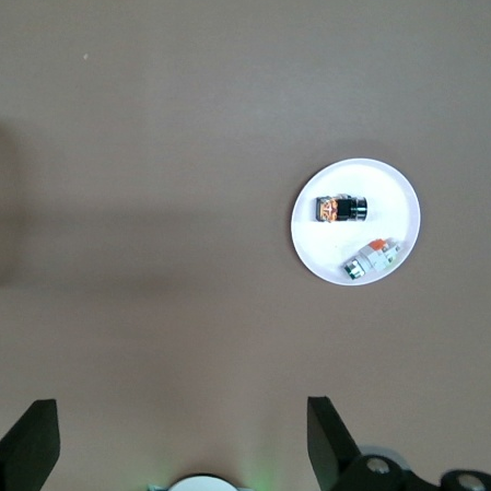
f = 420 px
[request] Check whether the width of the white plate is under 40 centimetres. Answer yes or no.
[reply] Yes.
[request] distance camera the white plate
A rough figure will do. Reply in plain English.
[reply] Close to 63 centimetres.
